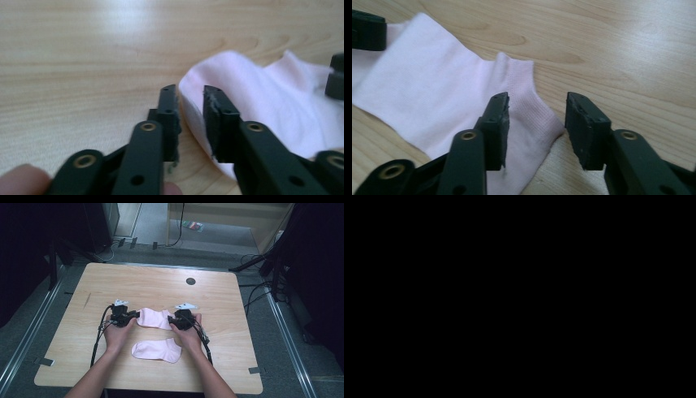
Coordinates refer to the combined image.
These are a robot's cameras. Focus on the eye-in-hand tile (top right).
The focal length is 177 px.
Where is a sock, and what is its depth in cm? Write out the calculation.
Location: (433, 89)
Edge pixels: (421, 150), (478, 57)
Span in the image = sqrt((478 - 421)**2 + (150 - 57)**2) = 109 px
Physical span ~ 8.1 cm
Depth = focal length * physical span / span in the image = 177 * 8.1 / 109 = 13.2 cm
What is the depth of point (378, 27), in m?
0.139
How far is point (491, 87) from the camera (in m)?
0.128
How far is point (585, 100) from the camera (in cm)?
8.6
